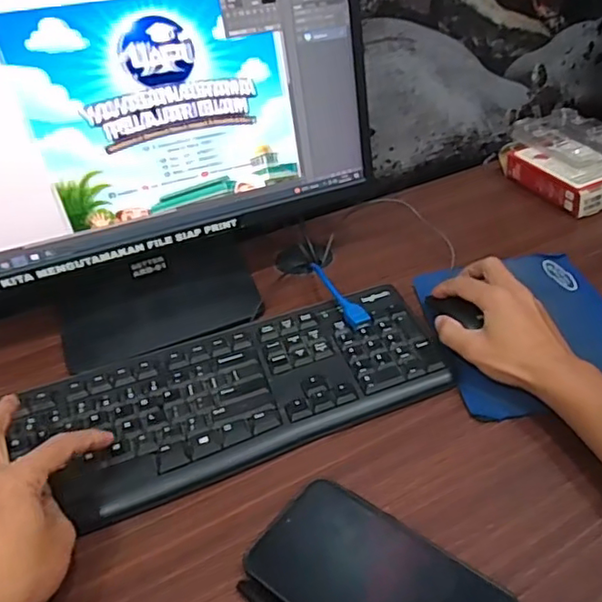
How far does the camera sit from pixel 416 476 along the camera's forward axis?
43.6 cm

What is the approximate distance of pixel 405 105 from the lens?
76.7 centimetres

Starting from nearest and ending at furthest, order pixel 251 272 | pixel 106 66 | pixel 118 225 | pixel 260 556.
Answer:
pixel 260 556
pixel 106 66
pixel 118 225
pixel 251 272

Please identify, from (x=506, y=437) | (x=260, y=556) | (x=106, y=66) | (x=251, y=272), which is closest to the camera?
(x=260, y=556)

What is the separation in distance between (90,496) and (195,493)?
7.3 centimetres

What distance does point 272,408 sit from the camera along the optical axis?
1.595 ft

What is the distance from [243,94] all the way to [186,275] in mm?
219

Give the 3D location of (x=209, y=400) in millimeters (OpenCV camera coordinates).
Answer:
(-71, 79, 503)

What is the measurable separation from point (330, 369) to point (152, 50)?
0.310 metres

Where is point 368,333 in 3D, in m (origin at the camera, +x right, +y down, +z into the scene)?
(0.065, 0.028, 0.538)

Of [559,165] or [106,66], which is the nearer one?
[106,66]

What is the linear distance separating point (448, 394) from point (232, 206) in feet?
0.934

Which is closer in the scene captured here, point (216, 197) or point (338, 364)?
point (338, 364)

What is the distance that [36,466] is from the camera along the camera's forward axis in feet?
1.334

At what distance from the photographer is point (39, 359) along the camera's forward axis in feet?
2.020

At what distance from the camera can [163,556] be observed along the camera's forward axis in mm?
419

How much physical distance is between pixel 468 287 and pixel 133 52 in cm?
34.7

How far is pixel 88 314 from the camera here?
630mm

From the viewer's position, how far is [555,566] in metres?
0.365

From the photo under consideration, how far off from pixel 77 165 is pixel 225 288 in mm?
192

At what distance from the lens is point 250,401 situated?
49.5 centimetres

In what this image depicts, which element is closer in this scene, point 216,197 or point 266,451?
point 266,451

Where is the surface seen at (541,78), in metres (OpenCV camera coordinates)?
(0.367, -0.341, 0.833)
